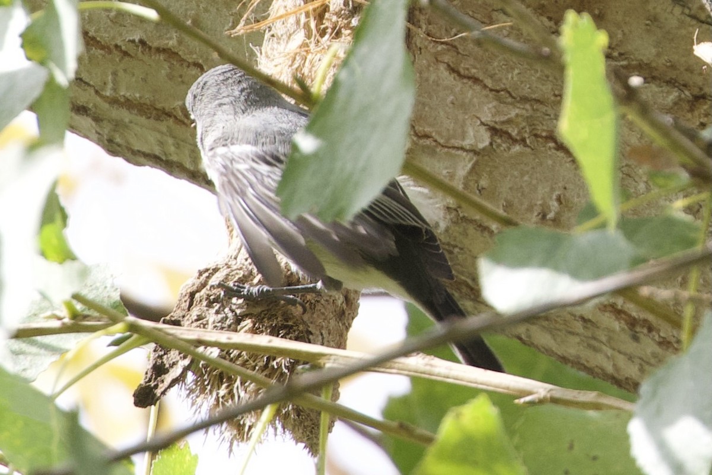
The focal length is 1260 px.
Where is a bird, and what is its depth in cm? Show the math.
Pixel: (305, 239)
Edge pixels: (187, 98), (501, 365)
Apparent size = sqrt((501 - 187)^2 + (365 - 98)^2) = 412 px
Actual size ≈ 13.0 cm
Distance from the camera = focal length * actual size / apparent size = 1260 * 13.0 / 412 = 39.8 cm
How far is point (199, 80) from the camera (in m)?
0.461
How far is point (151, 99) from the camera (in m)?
0.477
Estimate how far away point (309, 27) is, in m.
0.416
